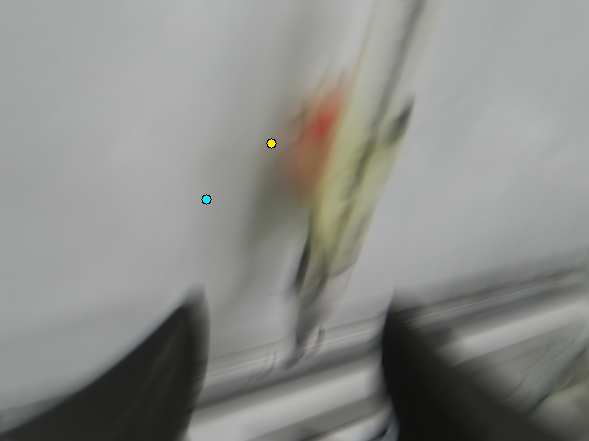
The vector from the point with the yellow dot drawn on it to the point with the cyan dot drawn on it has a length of 2 cm.
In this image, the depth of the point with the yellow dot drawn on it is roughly 12 cm.
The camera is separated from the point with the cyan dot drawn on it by 12 cm.
